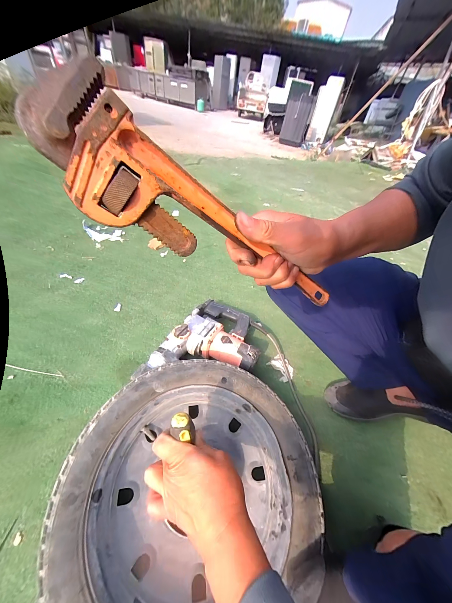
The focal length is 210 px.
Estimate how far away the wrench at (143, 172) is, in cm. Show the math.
Opposite edges: (73, 58), (256, 257)
Real span across the view ≈ 28.2 cm
Span in the image = √((256 − 73)² + (257 − 58)²) = 270 px
Depth = focal length × real span / span in the image = 210 × 28.2 / 270 = 21.9 cm
